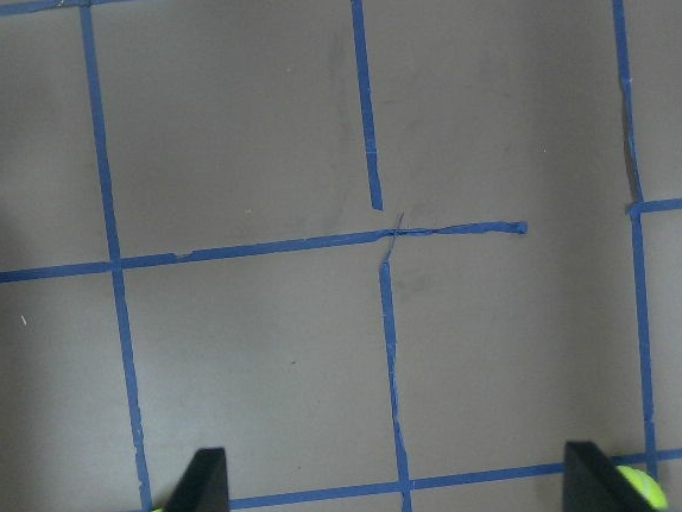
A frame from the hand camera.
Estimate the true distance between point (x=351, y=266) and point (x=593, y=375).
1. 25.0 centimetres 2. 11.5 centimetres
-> 1.
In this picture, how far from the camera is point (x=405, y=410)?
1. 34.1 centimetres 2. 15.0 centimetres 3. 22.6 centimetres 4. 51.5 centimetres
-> 4.
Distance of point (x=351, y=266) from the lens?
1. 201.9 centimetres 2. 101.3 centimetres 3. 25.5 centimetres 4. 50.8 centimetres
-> 4.
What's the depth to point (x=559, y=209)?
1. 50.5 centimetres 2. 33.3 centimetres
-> 1.
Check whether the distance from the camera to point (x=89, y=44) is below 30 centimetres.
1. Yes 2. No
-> 2.
